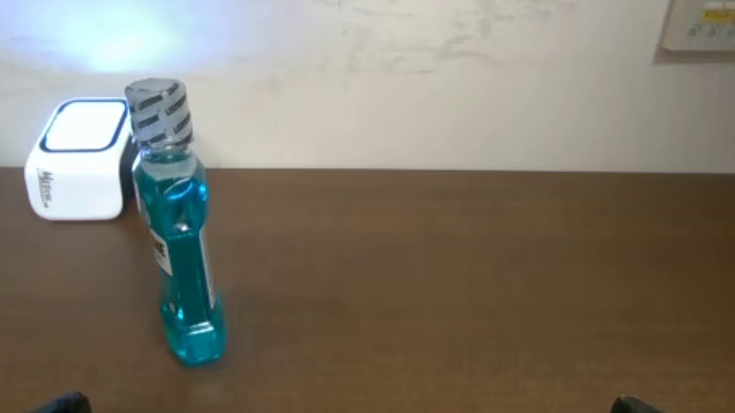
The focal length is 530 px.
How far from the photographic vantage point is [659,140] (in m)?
0.624

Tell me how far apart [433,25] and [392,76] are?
68mm

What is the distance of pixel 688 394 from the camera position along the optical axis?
324mm

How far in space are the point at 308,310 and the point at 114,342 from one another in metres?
0.137

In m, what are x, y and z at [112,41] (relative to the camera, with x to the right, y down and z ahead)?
(-0.277, -0.179, 0.565)

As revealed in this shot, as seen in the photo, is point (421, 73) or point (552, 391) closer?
point (552, 391)

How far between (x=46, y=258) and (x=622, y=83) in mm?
606

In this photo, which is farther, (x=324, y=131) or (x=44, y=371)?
(x=324, y=131)

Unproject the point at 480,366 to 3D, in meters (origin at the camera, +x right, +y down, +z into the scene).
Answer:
(0.073, 0.105, 0.341)

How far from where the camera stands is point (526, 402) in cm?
31.5

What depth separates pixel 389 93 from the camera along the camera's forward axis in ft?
1.956

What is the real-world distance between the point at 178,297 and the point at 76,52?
0.398 metres

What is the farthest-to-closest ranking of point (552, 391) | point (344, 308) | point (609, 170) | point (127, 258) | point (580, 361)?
1. point (609, 170)
2. point (127, 258)
3. point (344, 308)
4. point (580, 361)
5. point (552, 391)

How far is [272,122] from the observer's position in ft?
2.003

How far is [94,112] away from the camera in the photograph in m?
0.535

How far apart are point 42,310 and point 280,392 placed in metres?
0.205

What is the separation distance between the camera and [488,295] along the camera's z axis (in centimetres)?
41.1

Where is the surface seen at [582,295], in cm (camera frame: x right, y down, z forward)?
(16.8, 7.0, 41.5)

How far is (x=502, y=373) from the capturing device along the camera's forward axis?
1.101ft

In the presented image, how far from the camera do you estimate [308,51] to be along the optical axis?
1.880ft

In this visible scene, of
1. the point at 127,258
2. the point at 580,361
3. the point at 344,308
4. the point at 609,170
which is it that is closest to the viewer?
the point at 580,361

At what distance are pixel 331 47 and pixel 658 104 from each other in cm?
37.0
